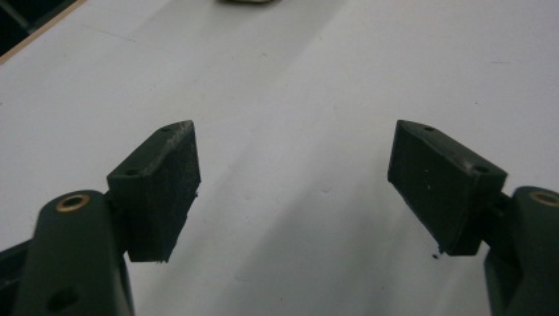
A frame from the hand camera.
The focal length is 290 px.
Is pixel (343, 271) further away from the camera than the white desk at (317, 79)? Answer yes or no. no
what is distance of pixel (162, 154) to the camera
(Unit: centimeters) Close to 8.2 centimeters.
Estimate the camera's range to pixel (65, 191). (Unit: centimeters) 17.4 centimeters or so.
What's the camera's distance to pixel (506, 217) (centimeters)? Close to 6.8 centimeters.
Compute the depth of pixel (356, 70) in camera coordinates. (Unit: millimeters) Depth: 161 millimeters.
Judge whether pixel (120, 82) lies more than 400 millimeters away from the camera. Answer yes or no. no
